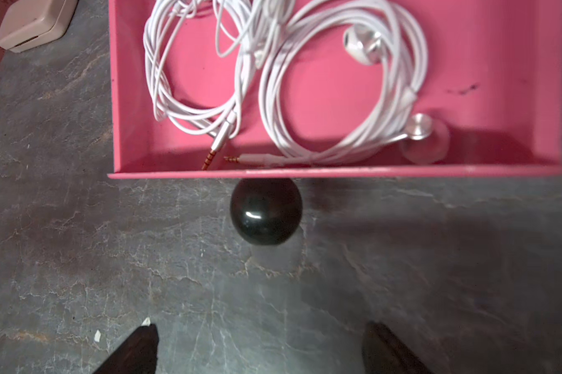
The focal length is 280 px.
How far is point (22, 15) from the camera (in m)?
0.402
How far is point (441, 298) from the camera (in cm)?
11.5
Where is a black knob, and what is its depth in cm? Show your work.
Position in the image: (265, 200)
Edges: (230, 211), (302, 211)
Size in the image = 302 - 230 = 72 px
Physical size ≈ 2.9 cm
Depth = focal length × physical size / size in the image = 280 × 2.9 / 72 = 11.3 cm
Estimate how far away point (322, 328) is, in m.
0.133
